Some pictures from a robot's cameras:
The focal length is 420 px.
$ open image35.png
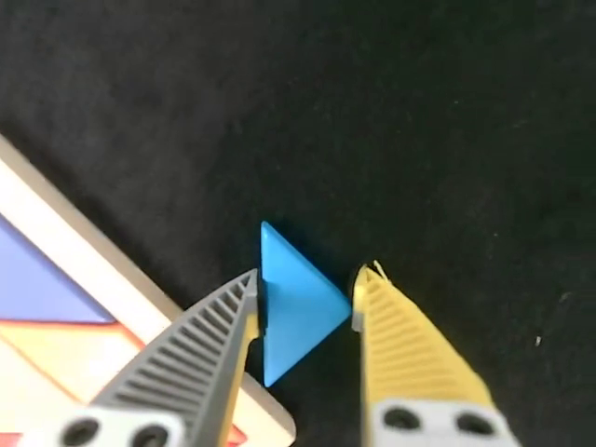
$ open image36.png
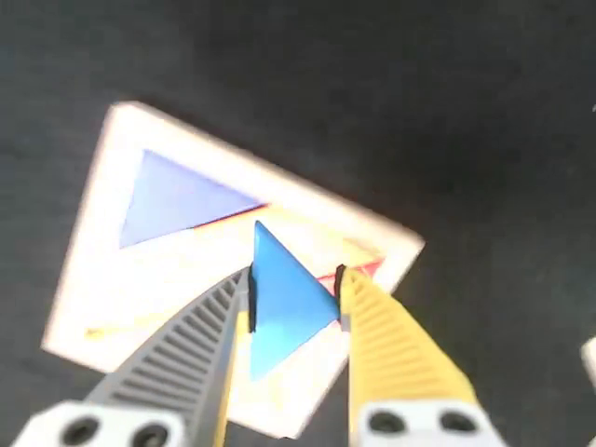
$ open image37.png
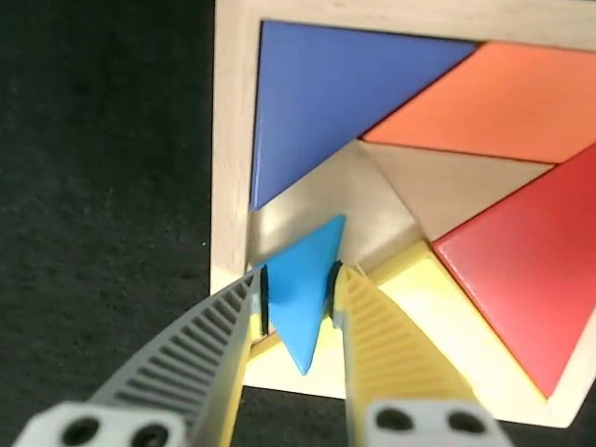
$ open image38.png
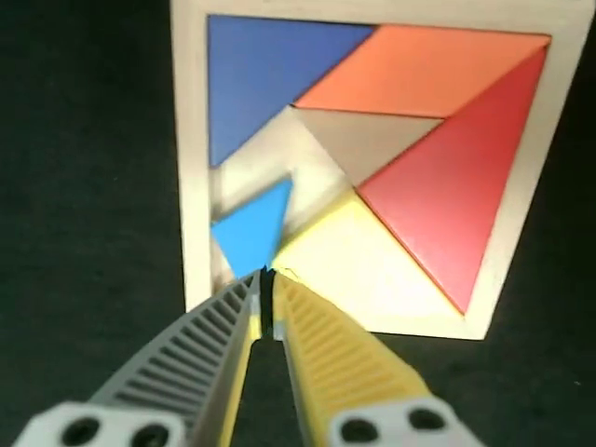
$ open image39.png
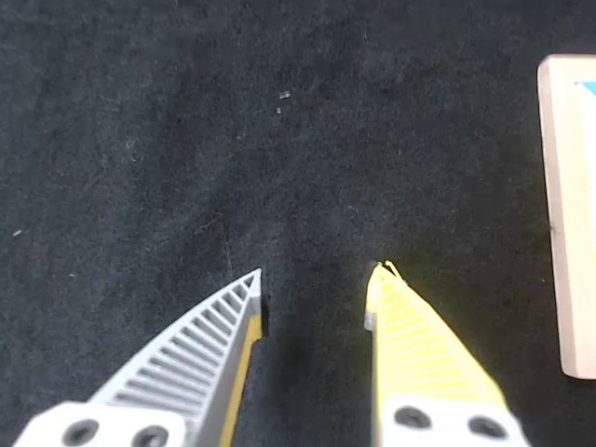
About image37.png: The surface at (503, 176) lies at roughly 11.3 cm from the camera.
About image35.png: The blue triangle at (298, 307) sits 11.1 cm from the camera.
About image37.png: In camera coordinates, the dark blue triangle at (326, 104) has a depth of 11.0 cm.
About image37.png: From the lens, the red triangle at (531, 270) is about 12.4 cm away.
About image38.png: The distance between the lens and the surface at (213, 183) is 15.5 cm.
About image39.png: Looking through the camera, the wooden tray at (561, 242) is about 15.6 cm away.
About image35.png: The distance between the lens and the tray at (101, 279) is 10.7 cm.
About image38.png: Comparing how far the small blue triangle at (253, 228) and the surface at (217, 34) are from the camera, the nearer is the surface at (217, 34).
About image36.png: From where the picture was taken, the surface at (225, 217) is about 16.3 cm away.
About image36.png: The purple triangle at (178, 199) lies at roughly 15.7 cm from the camera.
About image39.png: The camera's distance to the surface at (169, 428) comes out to 7.0 cm.
